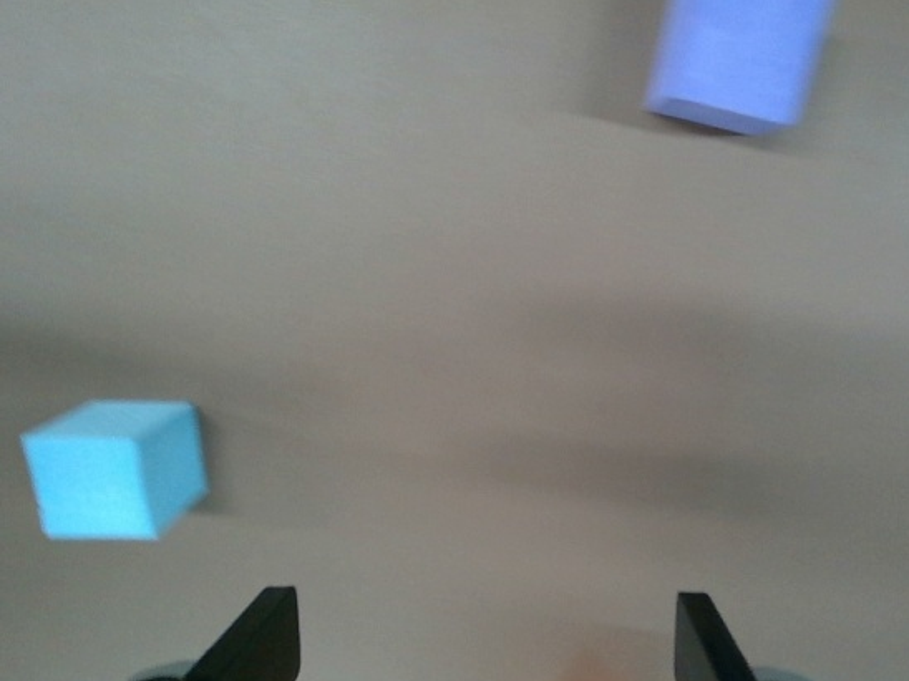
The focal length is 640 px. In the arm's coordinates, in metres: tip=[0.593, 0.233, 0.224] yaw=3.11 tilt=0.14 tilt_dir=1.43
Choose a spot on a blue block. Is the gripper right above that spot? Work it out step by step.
Blue block: pixel (116, 466)
Where the gripper would land: (518, 372)
Error right in the picture ≈ -0.217 m
Error up in the picture ≈ -0.036 m
Picture right, in the arm's axes = (cos(yaw), sin(yaw)) = (cos(3.11), sin(3.11)) = (-1.000, 0.032)
Picture up, in the arm's axes = (-sin(yaw), cos(yaw)) = (-0.032, -1.000)
Move = error right × picture right + error up × picture up = -0.217 × (-1.000, 0.032) + (-0.036) × (-0.032, -1.000) = (0.218, 0.029) m
Goal = tip + move = (0.593, 0.233) + (0.218, 0.029) = (0.811, 0.262) m
Distance to move = √(0.218² + 0.029²) = 0.220 m
Lined up (within 0.02 m)? 0.220 ≥ 0.02, so no
